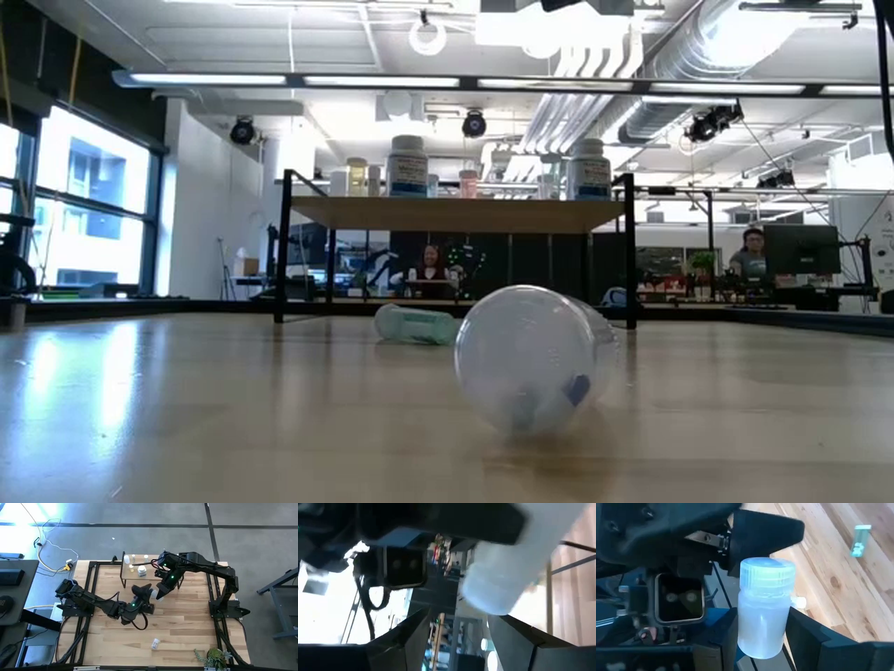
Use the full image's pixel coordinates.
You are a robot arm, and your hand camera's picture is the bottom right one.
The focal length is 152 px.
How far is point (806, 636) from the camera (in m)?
0.071
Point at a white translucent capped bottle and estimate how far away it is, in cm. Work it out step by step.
Location: (764, 605)
Endpoints: (738, 606), (789, 609)
Apparent size = sqrt((789 - 738)**2 + (609 - 606)**2) = 51 px
Real size ~ 3.2 cm
Distance from the camera = focal length * real size / apparent size = 152 * 3.2 / 51 = 9.5 cm
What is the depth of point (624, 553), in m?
0.084
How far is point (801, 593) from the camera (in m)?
0.447
